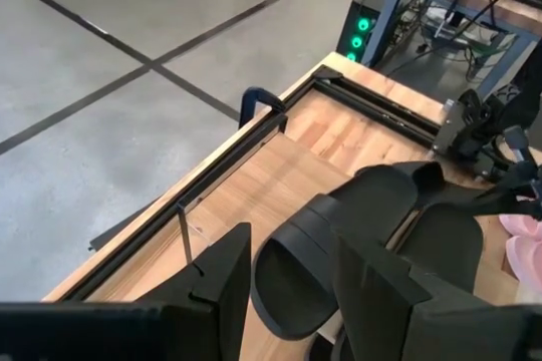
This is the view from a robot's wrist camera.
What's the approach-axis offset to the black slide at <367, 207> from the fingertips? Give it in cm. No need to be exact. Around 25cm
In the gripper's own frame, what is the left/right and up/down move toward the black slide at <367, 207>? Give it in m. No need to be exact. 0.11m to the right, then 0.10m down
